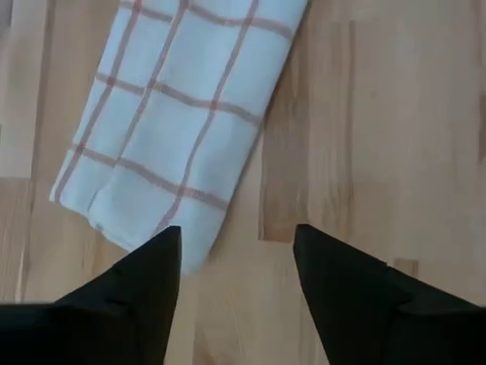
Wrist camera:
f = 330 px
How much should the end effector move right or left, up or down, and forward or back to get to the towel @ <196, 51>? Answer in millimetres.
left by 24; up by 68; forward by 200
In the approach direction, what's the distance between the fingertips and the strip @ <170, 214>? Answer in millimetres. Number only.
151
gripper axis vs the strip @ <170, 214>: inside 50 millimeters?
Nope.
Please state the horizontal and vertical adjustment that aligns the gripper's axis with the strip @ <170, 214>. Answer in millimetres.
left by 45; down by 59
